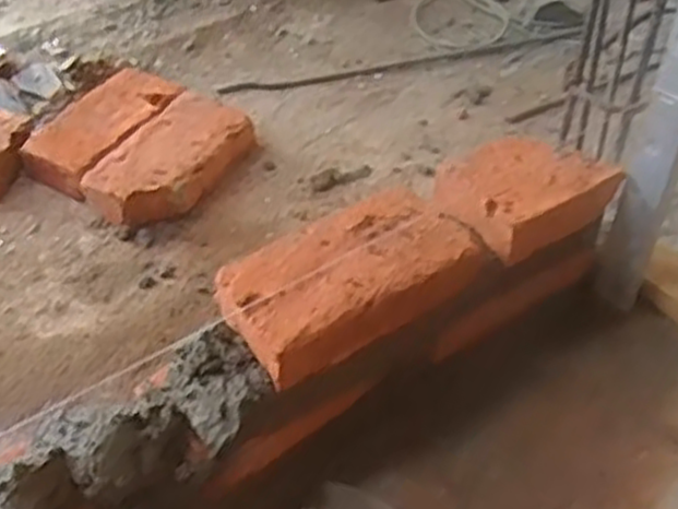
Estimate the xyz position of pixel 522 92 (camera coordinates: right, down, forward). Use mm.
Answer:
(234, -207, 1052)

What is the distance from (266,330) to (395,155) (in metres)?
0.434

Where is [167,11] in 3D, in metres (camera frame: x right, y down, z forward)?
(-0.244, -0.345, 1.161)

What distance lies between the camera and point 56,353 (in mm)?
784

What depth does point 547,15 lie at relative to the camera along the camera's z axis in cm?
114.6

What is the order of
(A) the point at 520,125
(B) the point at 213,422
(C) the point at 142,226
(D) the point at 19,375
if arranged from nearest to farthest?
1. (B) the point at 213,422
2. (D) the point at 19,375
3. (C) the point at 142,226
4. (A) the point at 520,125

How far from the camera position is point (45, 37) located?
1102 millimetres

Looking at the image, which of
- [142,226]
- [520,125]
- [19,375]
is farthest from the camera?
[520,125]

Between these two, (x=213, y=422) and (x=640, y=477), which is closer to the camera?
(x=213, y=422)

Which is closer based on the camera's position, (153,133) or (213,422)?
(213,422)

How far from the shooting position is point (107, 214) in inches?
35.23

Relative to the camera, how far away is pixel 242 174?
0.953 metres

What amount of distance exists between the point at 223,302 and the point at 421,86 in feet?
1.753

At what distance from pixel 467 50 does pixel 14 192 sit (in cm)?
61.3

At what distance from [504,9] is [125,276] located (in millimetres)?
676

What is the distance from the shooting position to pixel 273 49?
3.687 ft

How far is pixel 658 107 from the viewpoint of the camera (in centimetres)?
66.1

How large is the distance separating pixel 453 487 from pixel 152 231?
433mm

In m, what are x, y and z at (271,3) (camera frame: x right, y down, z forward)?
(-0.097, -0.359, 1.175)

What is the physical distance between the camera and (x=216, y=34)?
114.7 cm

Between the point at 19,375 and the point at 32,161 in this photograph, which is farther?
the point at 32,161

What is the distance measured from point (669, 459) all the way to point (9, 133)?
29.70 inches

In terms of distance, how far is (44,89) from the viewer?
3.396ft
